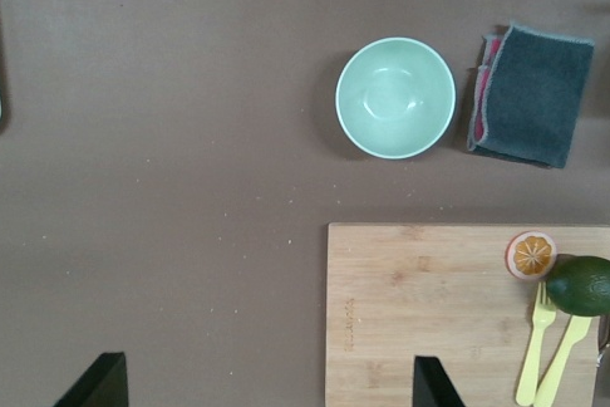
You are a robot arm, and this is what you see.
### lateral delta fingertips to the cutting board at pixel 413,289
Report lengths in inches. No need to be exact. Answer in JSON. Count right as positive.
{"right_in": 5}

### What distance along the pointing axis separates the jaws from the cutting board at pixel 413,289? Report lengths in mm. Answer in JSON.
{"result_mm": 390}

